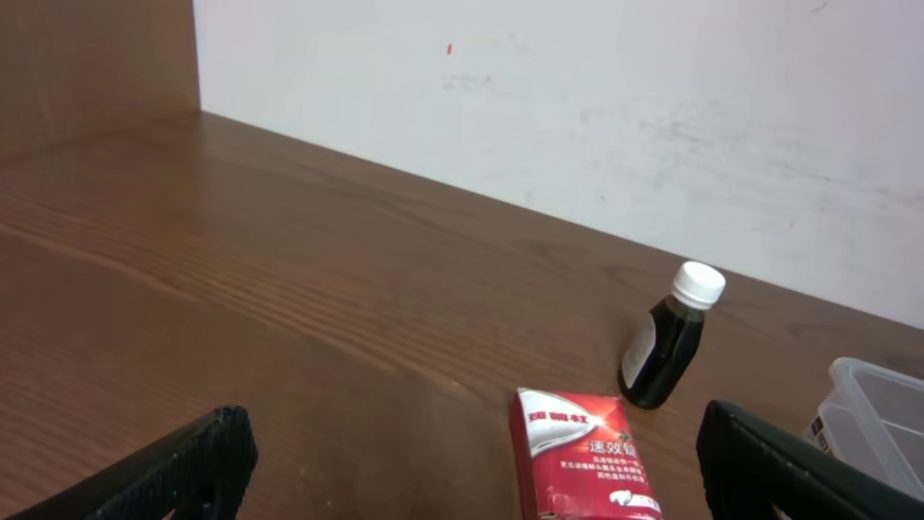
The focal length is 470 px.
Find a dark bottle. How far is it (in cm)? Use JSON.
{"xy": [666, 344], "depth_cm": 32.8}
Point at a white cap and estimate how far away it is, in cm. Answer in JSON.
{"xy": [698, 280], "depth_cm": 30.8}
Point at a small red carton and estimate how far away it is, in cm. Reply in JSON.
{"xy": [579, 462], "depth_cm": 25.4}
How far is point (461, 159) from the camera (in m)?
0.608
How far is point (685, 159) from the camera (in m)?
0.534
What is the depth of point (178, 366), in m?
0.299
